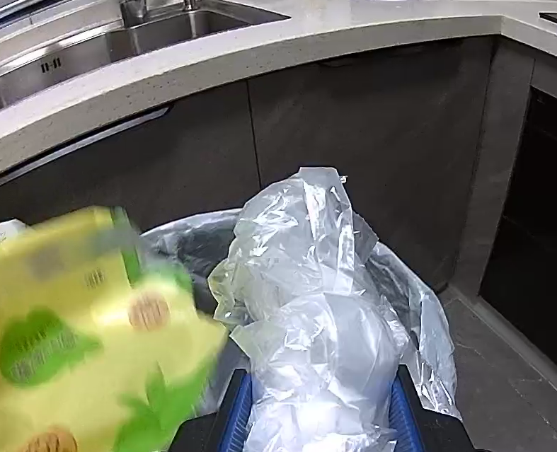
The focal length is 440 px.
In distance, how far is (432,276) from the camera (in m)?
1.073

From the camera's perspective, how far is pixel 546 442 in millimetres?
790

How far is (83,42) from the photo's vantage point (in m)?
0.825

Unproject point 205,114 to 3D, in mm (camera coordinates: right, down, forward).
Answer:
(-95, -144, 552)

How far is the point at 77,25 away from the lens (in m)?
0.856

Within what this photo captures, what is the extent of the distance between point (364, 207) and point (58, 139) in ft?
1.777

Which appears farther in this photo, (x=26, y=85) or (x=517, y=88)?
(x=26, y=85)

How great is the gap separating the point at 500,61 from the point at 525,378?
763 millimetres

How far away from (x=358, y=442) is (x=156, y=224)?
0.550m

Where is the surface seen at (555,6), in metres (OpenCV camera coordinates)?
(0.661, -0.575, 0.833)

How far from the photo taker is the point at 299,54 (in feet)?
1.809

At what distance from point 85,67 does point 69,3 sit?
18.8 cm

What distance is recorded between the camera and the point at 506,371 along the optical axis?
0.958 m

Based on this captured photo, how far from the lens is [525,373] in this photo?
94.3 centimetres

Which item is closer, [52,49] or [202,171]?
[202,171]

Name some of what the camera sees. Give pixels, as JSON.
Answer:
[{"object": "crumpled clear plastic bag", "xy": [320, 365]}]

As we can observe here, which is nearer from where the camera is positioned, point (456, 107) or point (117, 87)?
point (117, 87)

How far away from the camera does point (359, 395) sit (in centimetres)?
9.7
